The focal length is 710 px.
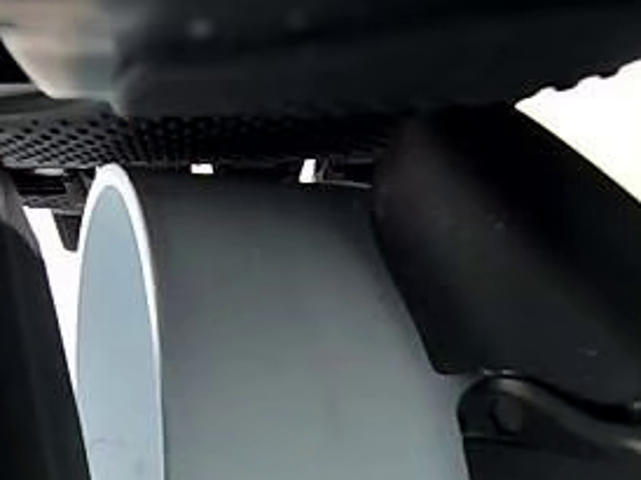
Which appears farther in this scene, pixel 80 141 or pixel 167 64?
pixel 80 141

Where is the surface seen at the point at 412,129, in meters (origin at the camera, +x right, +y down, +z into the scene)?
(0.009, -0.011, 0.079)

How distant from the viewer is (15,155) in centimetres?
7.9

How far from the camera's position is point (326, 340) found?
80mm

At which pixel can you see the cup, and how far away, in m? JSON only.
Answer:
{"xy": [279, 478], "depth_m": 0.075}

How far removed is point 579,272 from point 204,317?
0.119ft

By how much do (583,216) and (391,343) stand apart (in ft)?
0.078

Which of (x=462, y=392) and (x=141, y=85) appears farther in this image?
(x=462, y=392)

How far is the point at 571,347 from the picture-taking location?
0.066 m

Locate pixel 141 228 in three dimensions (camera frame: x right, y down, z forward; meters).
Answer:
(-0.020, -0.002, 0.081)

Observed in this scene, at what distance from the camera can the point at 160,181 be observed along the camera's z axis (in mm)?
86

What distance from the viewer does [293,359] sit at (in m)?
0.078

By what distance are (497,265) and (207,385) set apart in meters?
0.031

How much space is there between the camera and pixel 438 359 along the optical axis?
0.080 m

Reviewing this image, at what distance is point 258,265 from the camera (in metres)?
0.081

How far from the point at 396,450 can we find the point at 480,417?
1.0cm

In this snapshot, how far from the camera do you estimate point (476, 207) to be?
2.87 inches

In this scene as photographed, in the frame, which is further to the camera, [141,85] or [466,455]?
[466,455]
